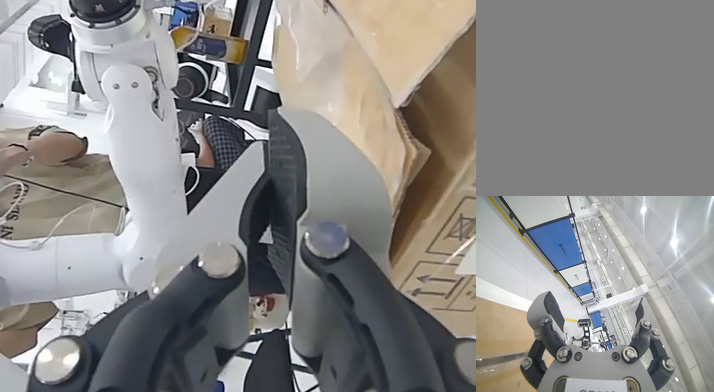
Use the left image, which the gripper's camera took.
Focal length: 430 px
Q: How far from the camera would you say the surface at (191, 255) is in centimeters?
A: 9.3 cm
Q: How far from the camera would you say the surface at (199, 219) is in centimeters?
A: 10.1 cm
Q: How far from the camera would you say the surface at (430, 100) is in centimeters?
A: 16.5 cm
Q: How far from the camera would you say the surface at (341, 202) is in centimeters?
A: 9.5 cm
Q: How far from the camera would you say the surface at (421, 267) is in centimeters?
A: 18.5 cm
Q: How far from the camera would you say the surface at (464, 96) is in centimeters?
A: 14.6 cm
Q: What's the camera's distance to the surface at (139, 162) in centimeters?
A: 52.9 cm
Q: how far is it the surface at (139, 162) to the surface at (421, 267)
Give it in centimeters.
A: 40.0 cm
